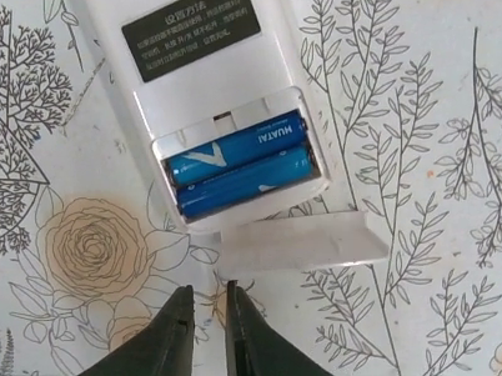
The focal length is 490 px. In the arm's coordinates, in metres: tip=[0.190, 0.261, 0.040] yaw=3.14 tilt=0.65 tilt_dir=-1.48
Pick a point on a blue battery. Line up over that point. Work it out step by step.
Blue battery: at (245, 146)
Where the gripper would land: (215, 270)
Offset right in the picture ≈ 0.011 m
Offset up in the picture ≈ 0.044 m
Picture right, in the arm's axes = (cos(yaw), sin(yaw)) = (cos(3.14), sin(3.14)) = (-1.000, 0.002)
Picture up, in the arm's axes = (-sin(yaw), cos(yaw)) = (-0.002, -1.000)
Move = offset right * picture right + offset up * picture up = 0.011 * (-1.000, 0.002) + 0.044 * (-0.002, -1.000) = (-0.011, -0.044) m
Target = tip + move = (0.190, 0.261) + (-0.011, -0.044) = (0.179, 0.217) m
Distance to move = sqrt((-0.011)^2 + (-0.044)^2) = 0.045 m
Lined up to begin with (within 0.02 m)? 0.045 >= 0.02, so no
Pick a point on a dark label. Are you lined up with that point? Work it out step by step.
Dark label: at (211, 19)
Where the gripper would land: (215, 270)
Offset right in the picture ≈ 0.001 m
Offset up in the picture ≈ 0.080 m
Picture right, in the arm's axes = (cos(yaw), sin(yaw)) = (cos(3.14), sin(3.14)) = (-1.000, 0.002)
Picture up, in the arm's axes = (-sin(yaw), cos(yaw)) = (-0.002, -1.000)
Move = offset right * picture right + offset up * picture up = 0.001 * (-1.000, 0.002) + 0.080 * (-0.002, -1.000) = (-0.001, -0.080) m
Target = tip + move = (0.190, 0.261) + (-0.001, -0.080) = (0.189, 0.181) m
Distance to move = sqrt((-0.001)^2 + (-0.080)^2) = 0.080 m
Lined up (within 0.02 m)? 0.080 >= 0.02, so no
